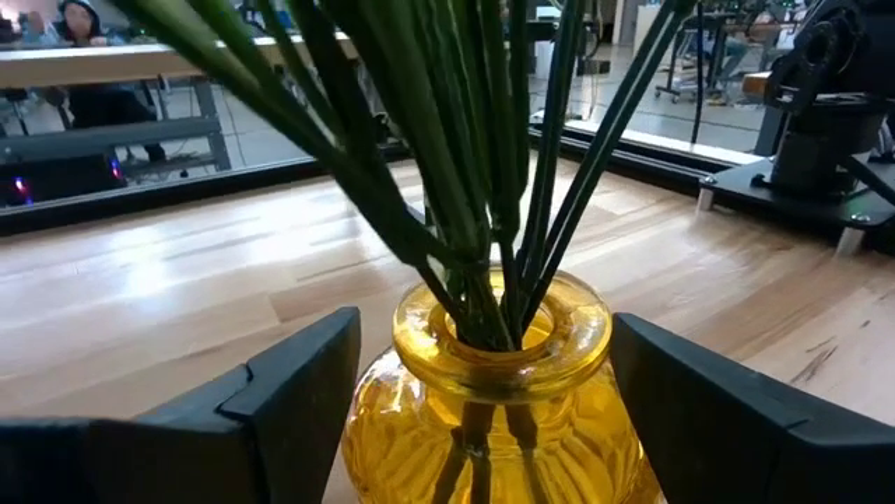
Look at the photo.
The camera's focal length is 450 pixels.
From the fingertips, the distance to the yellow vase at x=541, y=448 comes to 1.1 in.
